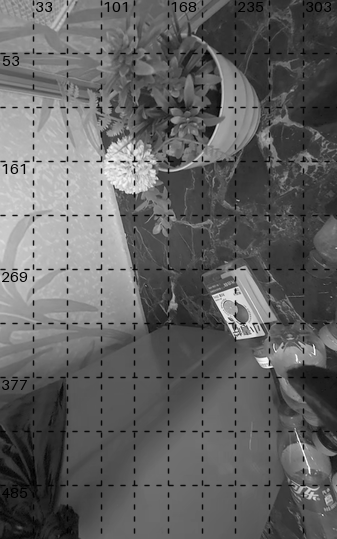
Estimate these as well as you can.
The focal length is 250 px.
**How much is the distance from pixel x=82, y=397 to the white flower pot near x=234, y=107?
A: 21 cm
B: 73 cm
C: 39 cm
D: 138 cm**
C

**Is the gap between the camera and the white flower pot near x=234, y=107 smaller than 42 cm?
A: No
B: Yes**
B

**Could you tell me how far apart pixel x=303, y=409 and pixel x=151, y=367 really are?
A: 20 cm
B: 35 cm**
A

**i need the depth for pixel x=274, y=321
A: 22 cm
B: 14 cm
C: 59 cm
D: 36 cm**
D

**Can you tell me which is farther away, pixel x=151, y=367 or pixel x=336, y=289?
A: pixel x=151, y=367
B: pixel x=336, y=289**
A

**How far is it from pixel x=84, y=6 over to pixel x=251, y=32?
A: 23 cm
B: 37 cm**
A

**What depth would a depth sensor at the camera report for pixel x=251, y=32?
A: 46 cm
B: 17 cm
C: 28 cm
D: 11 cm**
C

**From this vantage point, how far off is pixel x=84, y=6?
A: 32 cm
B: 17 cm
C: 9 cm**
A

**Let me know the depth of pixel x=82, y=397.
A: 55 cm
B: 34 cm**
B

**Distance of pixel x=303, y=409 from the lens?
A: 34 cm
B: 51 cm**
A

